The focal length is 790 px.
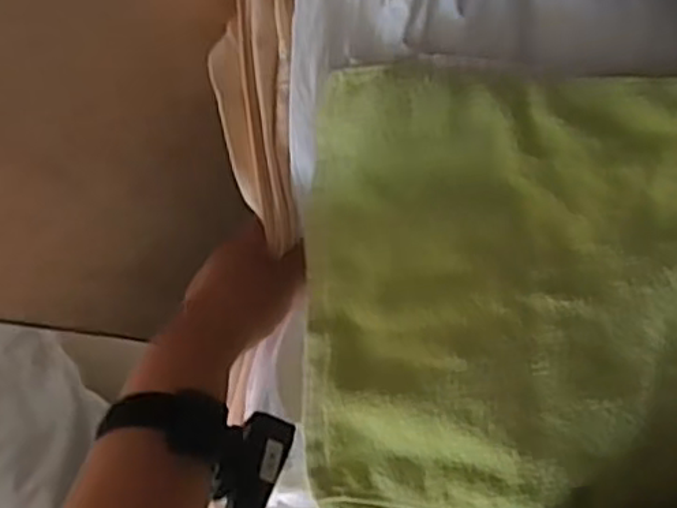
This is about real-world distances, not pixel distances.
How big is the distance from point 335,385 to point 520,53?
26.0cm

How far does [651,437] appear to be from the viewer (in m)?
0.478

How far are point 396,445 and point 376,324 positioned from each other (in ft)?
0.257

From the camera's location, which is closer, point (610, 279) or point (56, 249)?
point (610, 279)

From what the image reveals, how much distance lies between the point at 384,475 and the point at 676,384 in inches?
7.66

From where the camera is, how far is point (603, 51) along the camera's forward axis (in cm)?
53.8

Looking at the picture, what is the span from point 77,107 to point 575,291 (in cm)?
37.0

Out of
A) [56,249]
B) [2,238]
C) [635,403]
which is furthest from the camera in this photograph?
[56,249]

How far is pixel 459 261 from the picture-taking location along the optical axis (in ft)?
1.632

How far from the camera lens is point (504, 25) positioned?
544mm

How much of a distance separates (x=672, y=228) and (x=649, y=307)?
2.04 inches

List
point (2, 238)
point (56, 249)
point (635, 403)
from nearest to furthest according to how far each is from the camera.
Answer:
point (635, 403) < point (2, 238) < point (56, 249)

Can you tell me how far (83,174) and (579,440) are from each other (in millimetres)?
436

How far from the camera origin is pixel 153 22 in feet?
1.953

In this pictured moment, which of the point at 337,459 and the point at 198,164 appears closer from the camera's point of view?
the point at 337,459

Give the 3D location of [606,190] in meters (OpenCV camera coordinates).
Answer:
(0.168, -0.039, 0.490)

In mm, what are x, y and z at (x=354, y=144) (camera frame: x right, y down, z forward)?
(11, -69, 515)

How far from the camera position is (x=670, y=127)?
19.10 inches

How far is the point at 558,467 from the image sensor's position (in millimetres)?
473

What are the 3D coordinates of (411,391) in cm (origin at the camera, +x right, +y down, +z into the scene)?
(4.6, 8.6, 49.1)

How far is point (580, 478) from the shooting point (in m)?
0.475

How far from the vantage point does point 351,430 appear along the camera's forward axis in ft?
1.660

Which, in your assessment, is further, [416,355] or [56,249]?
[56,249]
